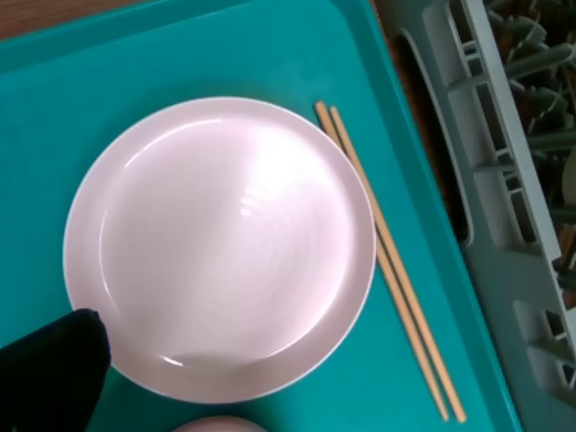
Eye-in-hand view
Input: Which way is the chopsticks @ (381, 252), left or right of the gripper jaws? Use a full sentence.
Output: Relative to my fingers, the chopsticks @ (381, 252) is on my right.
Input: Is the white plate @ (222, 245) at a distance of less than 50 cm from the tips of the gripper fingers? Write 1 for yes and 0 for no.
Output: 1
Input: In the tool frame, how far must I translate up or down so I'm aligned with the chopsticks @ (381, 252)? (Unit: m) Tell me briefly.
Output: It's 0.135 m down.
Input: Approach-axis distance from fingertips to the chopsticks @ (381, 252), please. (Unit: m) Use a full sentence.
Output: In the gripper's forward direction, the gap from the tips to the chopsticks @ (381, 252) measures 0.209 m.
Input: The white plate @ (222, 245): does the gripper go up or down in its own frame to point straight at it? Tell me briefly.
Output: It's down in the gripper's frame.
